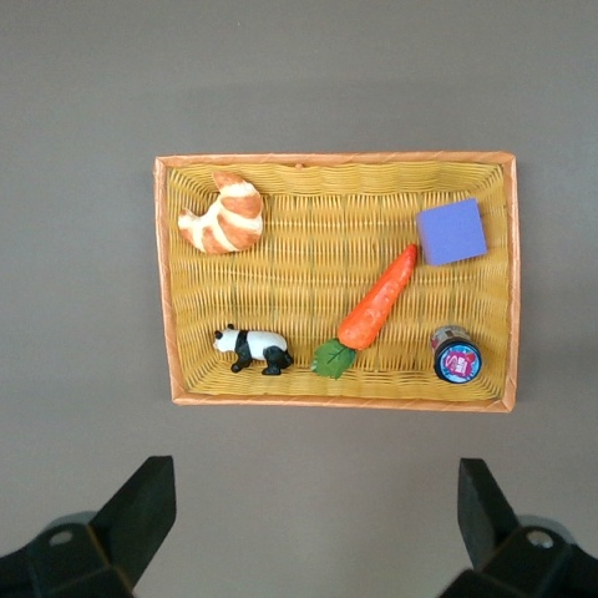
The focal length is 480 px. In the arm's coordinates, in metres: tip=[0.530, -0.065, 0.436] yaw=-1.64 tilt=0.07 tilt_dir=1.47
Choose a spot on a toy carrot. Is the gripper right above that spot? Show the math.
Toy carrot: at (360, 327)
Going straight down, the gripper lands at: (362, 328)
Error right in the image ≈ -0.002 m
Error up in the image ≈ 0.002 m
Image right, in the arm's axes = (cos(yaw), sin(yaw)) = (cos(-1.64), sin(-1.64)) = (-0.069, -0.998)
Image up, in the arm's axes = (-sin(yaw), cos(yaw)) = (0.998, -0.069)
Move = error right × image right + error up × image up = -0.002 × (-0.069, -0.998) + 0.002 × (0.998, -0.069) = (0.002, 0.002) m
Goal = tip + move = (0.530, -0.065) + (0.002, 0.002) = (0.532, -0.063) m
Length of the move = √(0.002² + 0.002²) = 0.003 m
Lined up (within 0.02 m)? 0.003 < 0.02, so yes
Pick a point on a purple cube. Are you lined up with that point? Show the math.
Purple cube: at (451, 231)
Going straight down, the gripper lands at: (362, 328)
Error right in the image ≈ 0.098 m
Error up in the image ≈ 0.108 m
Image right, in the arm's axes = (cos(yaw), sin(yaw)) = (cos(-1.64), sin(-1.64)) = (-0.069, -0.998)
Image up, in the arm's axes = (-sin(yaw), cos(yaw)) = (0.998, -0.069)
Move = error right × image right + error up × image up = 0.098 × (-0.069, -0.998) + 0.108 × (0.998, -0.069) = (0.101, -0.105) m
Goal = tip + move = (0.530, -0.065) + (0.101, -0.105) = (0.631, -0.170) m
Length of the move = √(0.101² + (-0.105)²) = 0.146 m
Lined up (within 0.02 m)? 0.146 ≥ 0.02, so no
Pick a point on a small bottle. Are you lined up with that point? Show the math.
Small bottle: at (457, 358)
Going straight down, the gripper lands at: (362, 328)
Error right in the image ≈ 0.102 m
Error up in the image ≈ -0.026 m
Image right, in the arm's axes = (cos(yaw), sin(yaw)) = (cos(-1.64), sin(-1.64)) = (-0.069, -0.998)
Image up, in the arm's axes = (-sin(yaw), cos(yaw)) = (0.998, -0.069)
Move = error right × image right + error up × image up = 0.102 × (-0.069, -0.998) + (-0.026) × (0.998, -0.069) = (-0.033, -0.100) m
Goal = tip + move = (0.530, -0.065) + (-0.033, -0.100) = (0.497, -0.165) m
Length of the move = √((-0.033)² + (-0.100)²) = 0.105 m
Lined up (within 0.02 m)? 0.105 ≥ 0.02, so no
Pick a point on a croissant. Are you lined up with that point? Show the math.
Croissant: at (231, 227)
Going straight down, the gripper lands at: (362, 328)
Error right in the image ≈ -0.147 m
Error up in the image ≈ 0.119 m
Image right, in the arm's axes = (cos(yaw), sin(yaw)) = (cos(-1.64), sin(-1.64)) = (-0.069, -0.998)
Image up, in the arm's axes = (-sin(yaw), cos(yaw)) = (0.998, -0.069)
Move = error right × image right + error up × image up = -0.147 × (-0.069, -0.998) + 0.119 × (0.998, -0.069) = (0.129, 0.138) m
Goal = tip + move = (0.530, -0.065) + (0.129, 0.138) = (0.659, 0.073) m
Length of the move = √(0.129² + 0.138²) = 0.189 m
Lined up (within 0.02 m)? 0.189 ≥ 0.02, so no
